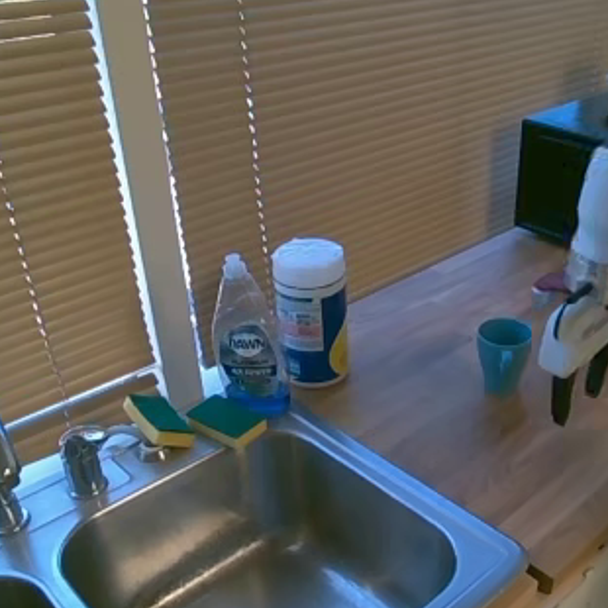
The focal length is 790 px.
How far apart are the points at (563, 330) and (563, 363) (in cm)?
3.9
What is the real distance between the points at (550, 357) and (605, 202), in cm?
17.9
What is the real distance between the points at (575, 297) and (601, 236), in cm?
7.1
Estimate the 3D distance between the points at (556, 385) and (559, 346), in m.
0.09
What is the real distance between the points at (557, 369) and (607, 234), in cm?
15.8
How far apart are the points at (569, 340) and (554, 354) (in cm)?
2.5
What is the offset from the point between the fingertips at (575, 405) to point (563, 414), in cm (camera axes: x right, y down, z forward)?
-2.6, 0.8, -4.4
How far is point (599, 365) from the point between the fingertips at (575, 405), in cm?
5.9
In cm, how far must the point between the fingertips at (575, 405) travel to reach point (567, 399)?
6.8
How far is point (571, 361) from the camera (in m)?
0.90
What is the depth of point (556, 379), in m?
0.95
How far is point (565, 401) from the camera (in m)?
0.96
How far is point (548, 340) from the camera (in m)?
0.89
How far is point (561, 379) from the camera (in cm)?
94.1
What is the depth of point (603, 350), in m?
1.00
